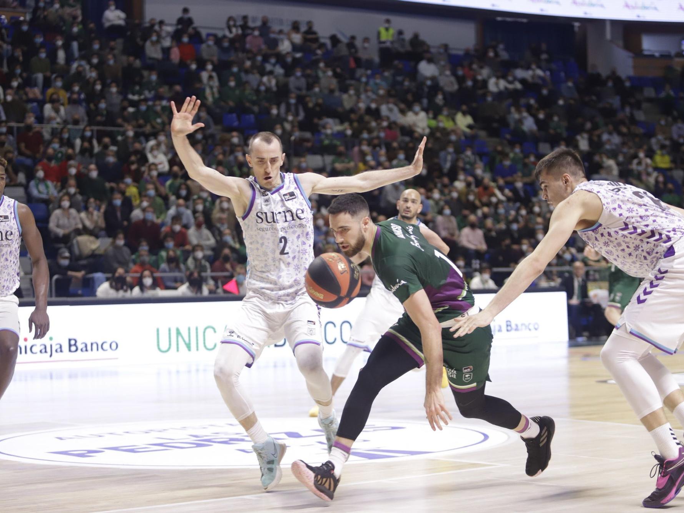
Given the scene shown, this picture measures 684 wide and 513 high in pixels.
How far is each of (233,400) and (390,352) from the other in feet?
3.31

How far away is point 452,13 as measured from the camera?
29.9 m

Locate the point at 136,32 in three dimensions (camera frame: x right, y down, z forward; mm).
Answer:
(-4890, -5330, 22138)

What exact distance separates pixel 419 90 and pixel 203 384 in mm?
16144

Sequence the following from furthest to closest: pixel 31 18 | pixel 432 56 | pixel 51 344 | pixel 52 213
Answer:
pixel 432 56 > pixel 31 18 > pixel 52 213 > pixel 51 344

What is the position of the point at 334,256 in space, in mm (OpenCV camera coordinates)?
(-48, 0, 6129)

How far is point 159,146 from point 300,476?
15.3 meters

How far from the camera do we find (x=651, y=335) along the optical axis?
4.86 metres

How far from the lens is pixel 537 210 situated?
885 inches

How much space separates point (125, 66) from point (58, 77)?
6.28ft

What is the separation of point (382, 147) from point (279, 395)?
1289cm

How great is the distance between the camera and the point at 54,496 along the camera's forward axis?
17.1ft

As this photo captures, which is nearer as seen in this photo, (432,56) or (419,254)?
(419,254)

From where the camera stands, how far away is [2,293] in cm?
683

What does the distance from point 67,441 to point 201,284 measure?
27.7 ft

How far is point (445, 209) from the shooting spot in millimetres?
20830

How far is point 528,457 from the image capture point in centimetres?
542

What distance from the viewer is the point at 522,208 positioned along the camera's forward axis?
22.5 m

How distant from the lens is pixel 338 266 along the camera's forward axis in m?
5.96

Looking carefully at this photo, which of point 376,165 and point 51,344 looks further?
point 376,165

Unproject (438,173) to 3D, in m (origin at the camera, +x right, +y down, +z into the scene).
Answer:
(2.36, -2.02, 22.70)

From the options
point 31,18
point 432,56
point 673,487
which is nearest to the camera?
point 673,487

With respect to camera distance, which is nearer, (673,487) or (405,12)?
(673,487)
